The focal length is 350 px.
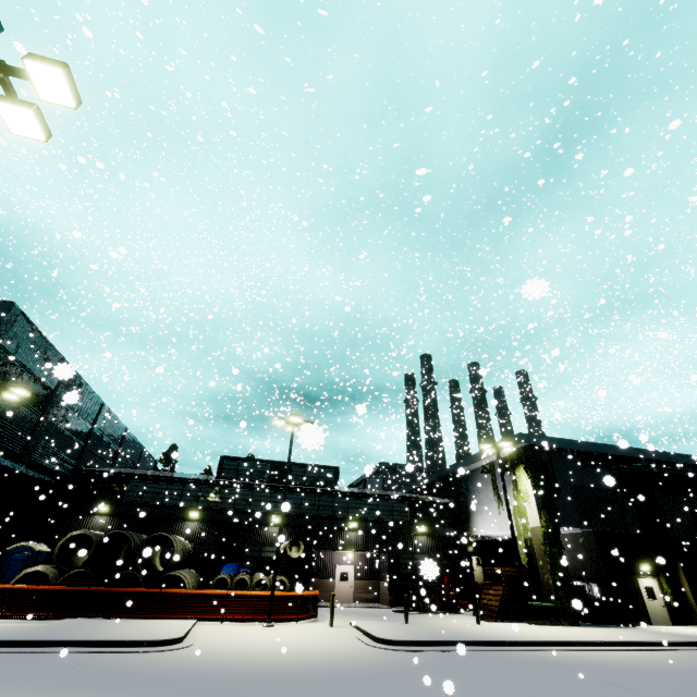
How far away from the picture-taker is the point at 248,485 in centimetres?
2752

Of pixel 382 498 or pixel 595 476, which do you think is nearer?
pixel 595 476

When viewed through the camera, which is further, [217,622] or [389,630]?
[217,622]

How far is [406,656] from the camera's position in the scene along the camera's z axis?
1240 cm

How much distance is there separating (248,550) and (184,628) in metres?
12.4

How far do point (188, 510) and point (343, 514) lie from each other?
1179 centimetres

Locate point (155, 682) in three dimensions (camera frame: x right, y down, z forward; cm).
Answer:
(-482, 833, 870)

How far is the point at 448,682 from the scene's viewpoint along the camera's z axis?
5707mm

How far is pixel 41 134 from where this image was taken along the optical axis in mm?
7164

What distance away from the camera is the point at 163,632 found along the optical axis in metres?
13.2

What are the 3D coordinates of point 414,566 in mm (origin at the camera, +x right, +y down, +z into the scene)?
(5232, 17338, 27672)

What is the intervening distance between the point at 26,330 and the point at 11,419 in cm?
581

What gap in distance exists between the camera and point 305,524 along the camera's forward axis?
1070 inches

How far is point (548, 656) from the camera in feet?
43.7

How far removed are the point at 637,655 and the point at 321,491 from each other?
20.1 m

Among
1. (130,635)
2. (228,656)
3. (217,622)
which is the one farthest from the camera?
(217,622)

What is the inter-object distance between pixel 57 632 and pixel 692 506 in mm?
38585

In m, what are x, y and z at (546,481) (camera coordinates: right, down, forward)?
(13.24, 8.94, 23.34)

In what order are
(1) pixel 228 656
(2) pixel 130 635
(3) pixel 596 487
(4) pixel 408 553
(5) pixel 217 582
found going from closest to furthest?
(1) pixel 228 656 → (2) pixel 130 635 → (5) pixel 217 582 → (3) pixel 596 487 → (4) pixel 408 553

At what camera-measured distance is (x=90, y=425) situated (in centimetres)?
3250

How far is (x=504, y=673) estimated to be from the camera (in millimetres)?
10766

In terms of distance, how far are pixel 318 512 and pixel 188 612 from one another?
12859mm

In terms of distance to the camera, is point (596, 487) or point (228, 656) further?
point (596, 487)
